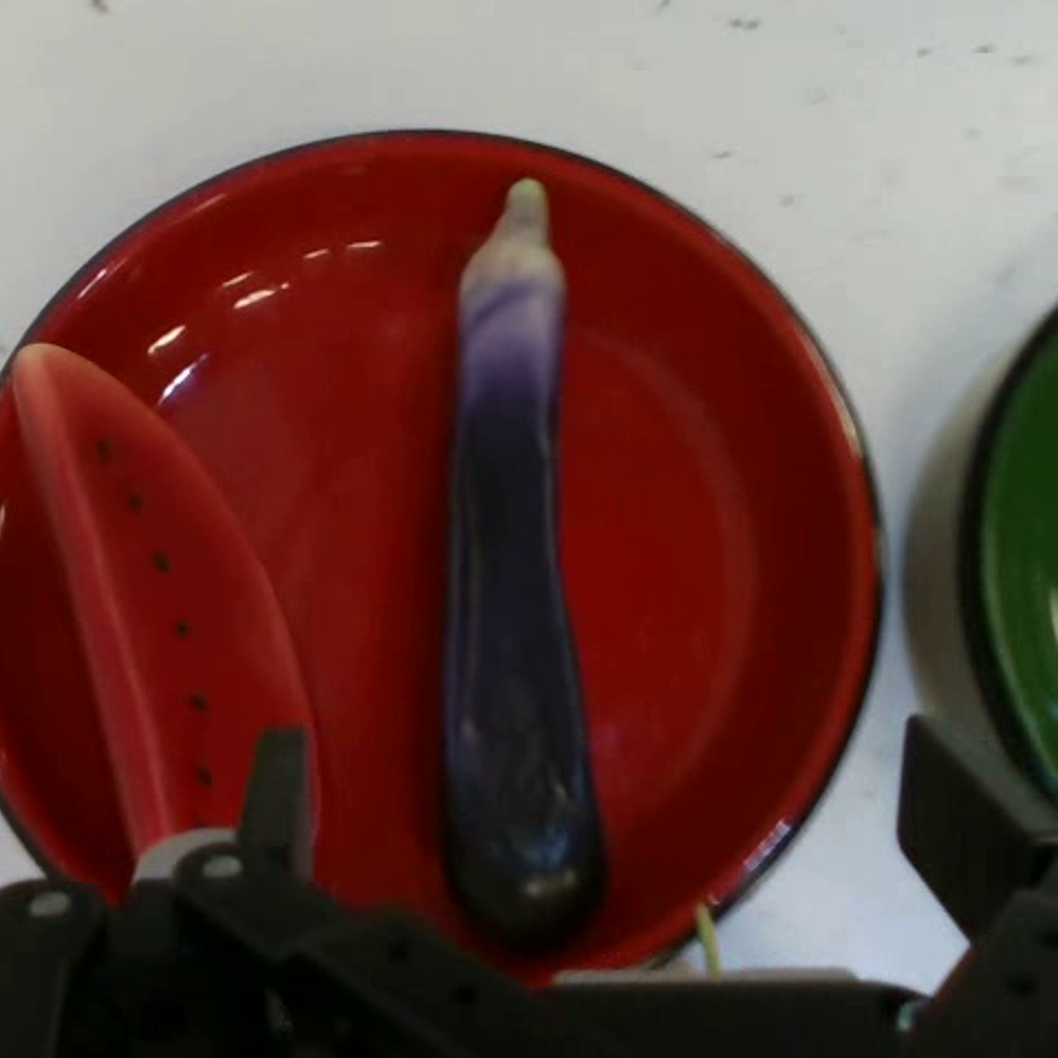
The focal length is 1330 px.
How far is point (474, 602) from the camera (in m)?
0.333
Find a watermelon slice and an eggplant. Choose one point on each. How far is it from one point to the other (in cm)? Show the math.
Watermelon slice: pixel (148, 640), depth ~ 30.6 cm
Eggplant: pixel (514, 640), depth ~ 32.8 cm
Difference across the image ~ 8.7 cm
Depth difference = 32.8 - 30.6 = 2.2 cm
Straight-line distance = sqrt(difference across the image**2 + depth difference**2) = sqrt(8.7**2 + 2.2**2) = 9.0 cm
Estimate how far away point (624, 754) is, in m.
0.349
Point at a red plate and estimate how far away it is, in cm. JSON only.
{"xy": [704, 505], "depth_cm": 36.7}
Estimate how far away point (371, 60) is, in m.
0.436
